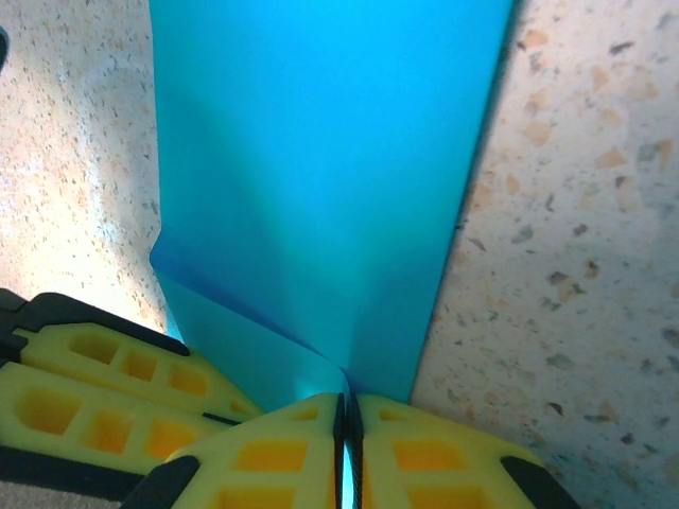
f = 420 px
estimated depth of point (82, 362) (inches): 4
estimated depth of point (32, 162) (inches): 8
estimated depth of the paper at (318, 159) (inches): 3
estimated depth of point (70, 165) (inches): 7
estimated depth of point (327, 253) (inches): 3
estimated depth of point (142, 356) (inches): 4
